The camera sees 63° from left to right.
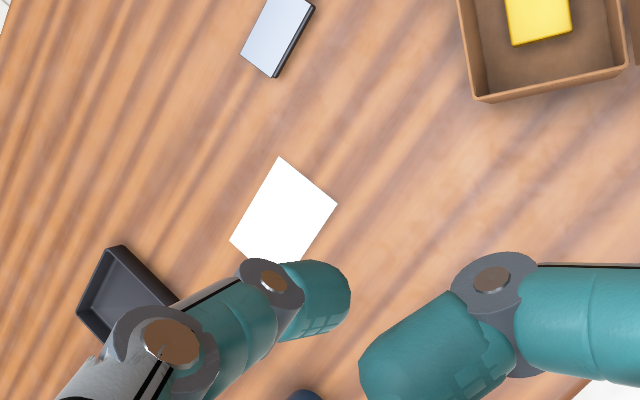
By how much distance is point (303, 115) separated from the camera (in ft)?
1.903

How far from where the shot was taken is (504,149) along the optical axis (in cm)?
49.3

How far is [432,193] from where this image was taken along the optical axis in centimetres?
52.9

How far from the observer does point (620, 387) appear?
1.190m

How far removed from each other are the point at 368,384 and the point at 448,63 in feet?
1.515

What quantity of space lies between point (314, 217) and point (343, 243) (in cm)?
4.4

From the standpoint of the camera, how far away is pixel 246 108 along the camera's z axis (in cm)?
61.1

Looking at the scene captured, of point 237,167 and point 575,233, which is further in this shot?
point 237,167

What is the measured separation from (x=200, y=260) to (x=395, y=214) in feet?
0.896

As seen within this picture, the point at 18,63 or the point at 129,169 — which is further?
the point at 18,63

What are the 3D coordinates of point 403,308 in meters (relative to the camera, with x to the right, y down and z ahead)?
(0.090, 0.117, 0.559)

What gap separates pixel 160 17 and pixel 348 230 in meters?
0.357

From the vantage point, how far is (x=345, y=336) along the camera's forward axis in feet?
1.951

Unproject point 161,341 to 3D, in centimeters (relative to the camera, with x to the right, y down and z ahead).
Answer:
(-2.4, 2.2, 7.9)

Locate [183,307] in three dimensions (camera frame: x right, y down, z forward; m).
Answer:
(-0.024, 0.019, 0.091)

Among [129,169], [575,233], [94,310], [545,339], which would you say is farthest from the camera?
[94,310]

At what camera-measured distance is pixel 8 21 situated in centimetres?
77.0

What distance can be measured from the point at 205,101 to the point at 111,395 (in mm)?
597

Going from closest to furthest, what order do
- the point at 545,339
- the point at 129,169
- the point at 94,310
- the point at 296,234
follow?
the point at 545,339
the point at 296,234
the point at 129,169
the point at 94,310

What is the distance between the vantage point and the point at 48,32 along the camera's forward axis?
0.737 m

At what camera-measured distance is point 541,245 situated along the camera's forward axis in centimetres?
49.0

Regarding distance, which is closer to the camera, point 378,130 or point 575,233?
point 575,233

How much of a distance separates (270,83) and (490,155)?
25.7 cm
